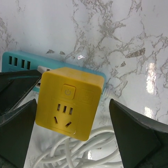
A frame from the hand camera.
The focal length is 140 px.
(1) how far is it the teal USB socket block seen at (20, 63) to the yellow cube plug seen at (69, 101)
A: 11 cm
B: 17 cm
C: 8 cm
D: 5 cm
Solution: A
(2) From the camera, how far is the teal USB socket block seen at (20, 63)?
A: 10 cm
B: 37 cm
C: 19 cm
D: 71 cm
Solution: C
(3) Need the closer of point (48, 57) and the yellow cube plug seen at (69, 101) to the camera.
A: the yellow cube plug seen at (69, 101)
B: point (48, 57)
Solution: A
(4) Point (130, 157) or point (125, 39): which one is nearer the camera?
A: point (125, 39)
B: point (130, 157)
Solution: B
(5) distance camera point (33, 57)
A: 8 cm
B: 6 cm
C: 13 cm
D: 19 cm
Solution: D
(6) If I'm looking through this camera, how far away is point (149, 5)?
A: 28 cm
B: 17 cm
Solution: B
